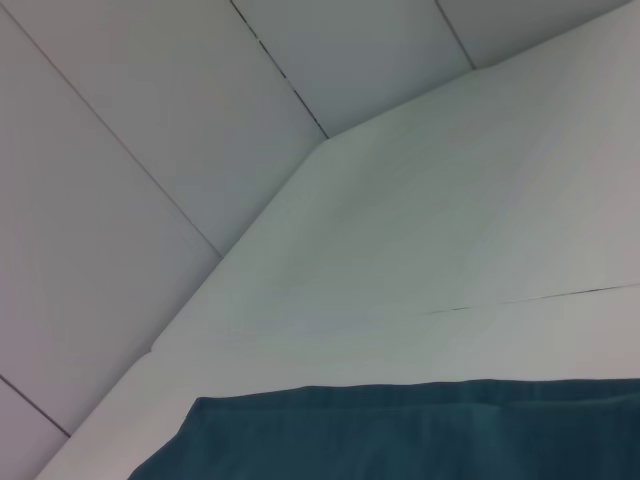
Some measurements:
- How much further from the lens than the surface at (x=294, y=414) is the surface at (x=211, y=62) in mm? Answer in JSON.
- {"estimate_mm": 590}
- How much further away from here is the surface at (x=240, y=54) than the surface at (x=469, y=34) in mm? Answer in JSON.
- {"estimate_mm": 180}
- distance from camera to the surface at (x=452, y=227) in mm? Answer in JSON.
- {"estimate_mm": 649}
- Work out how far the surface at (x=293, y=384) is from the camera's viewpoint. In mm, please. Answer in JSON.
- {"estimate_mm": 597}
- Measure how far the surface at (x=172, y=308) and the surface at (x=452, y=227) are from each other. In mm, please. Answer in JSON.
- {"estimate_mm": 558}
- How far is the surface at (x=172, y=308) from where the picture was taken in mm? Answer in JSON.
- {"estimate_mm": 1024}
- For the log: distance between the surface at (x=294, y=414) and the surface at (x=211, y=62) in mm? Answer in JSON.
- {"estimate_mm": 788}
